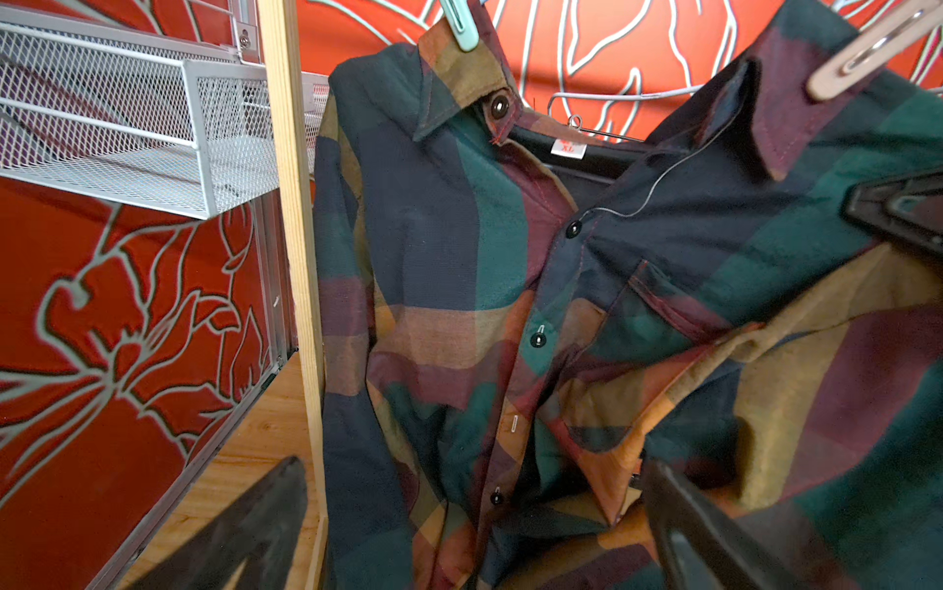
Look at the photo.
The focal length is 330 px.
Is the plaid shirt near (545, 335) right of the gripper or left of it? Answer in a sentence. Horizontally, the plaid shirt is offset from the gripper to the right.
